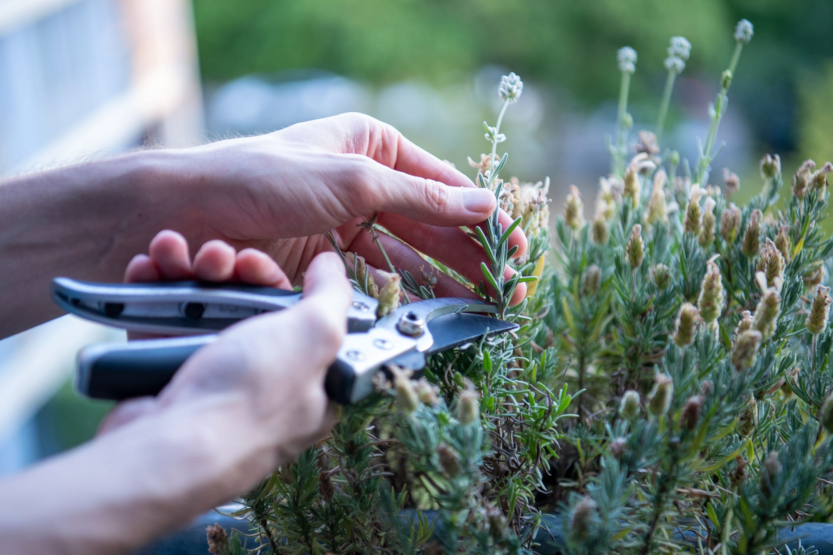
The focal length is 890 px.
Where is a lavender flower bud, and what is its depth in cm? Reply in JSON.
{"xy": [710, 294], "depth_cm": 37.8}
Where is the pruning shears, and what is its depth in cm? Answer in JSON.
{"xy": [241, 304], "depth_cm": 40.9}
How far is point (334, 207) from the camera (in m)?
0.476
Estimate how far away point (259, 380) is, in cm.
34.6
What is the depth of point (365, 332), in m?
0.399
